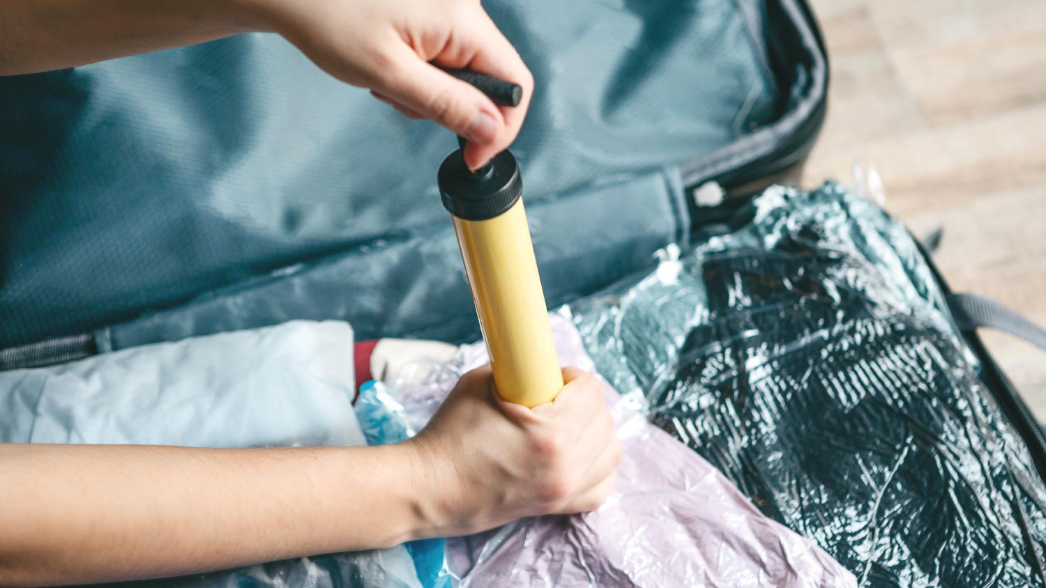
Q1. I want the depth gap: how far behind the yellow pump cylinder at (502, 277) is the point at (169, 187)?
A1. 245 millimetres

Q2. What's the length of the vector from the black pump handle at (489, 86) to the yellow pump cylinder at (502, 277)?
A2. 123 millimetres

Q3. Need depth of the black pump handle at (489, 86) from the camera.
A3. 573 millimetres

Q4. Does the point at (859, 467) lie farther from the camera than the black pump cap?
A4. yes

